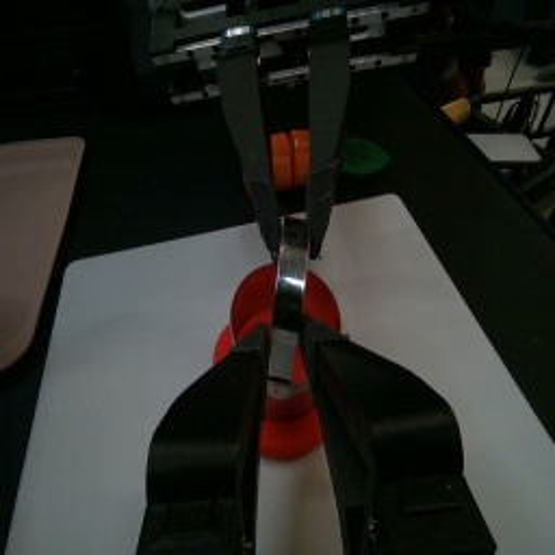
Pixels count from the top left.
Q1. is the point at x=83, y=252 closer than 10 cm to the camera
[A] No
[B] Yes
A1. [A]

Q2. Which of the dough seen at x=289, y=441 and the point at x=443, y=298 is at the front, depth-wise?
[A] the dough seen at x=289, y=441
[B] the point at x=443, y=298
A2. [A]

Q3. What's the range from the camera to the point at x=133, y=311?
[A] 22.8 cm
[B] 52.2 cm
[C] 34.5 cm
[D] 15.1 cm
A3. [A]

Q4. Straight-line distance, the point at x=443, y=298 to the dough seen at x=289, y=441?
[A] 61.5 cm
[B] 130.6 cm
[C] 29.0 cm
[D] 13.6 cm
A4. [D]

Q5. From the point at x=337, y=432, how far is the point at x=83, y=252?
[A] 8.5 cm
[B] 11.9 cm
[C] 16.7 cm
[D] 23.5 cm
A5. [D]

Q6. Camera-to-point at x=467, y=293 range?
[A] 23.6 cm
[B] 34.3 cm
A6. [A]

